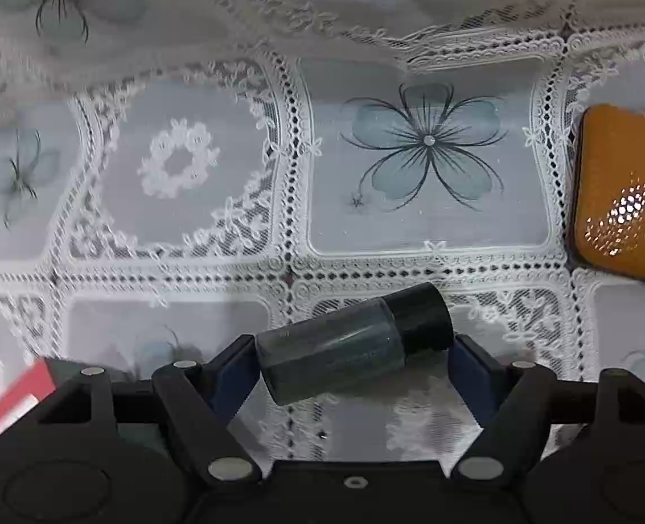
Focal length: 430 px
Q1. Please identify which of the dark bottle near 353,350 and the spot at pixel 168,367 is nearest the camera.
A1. spot at pixel 168,367

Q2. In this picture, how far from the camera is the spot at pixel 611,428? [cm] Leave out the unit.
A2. 5.8

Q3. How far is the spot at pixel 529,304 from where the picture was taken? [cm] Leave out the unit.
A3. 15.7

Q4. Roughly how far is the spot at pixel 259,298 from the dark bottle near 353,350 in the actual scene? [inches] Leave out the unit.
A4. 2.4

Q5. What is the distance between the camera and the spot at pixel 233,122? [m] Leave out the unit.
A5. 0.193

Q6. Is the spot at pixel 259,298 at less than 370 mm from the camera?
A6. Yes.

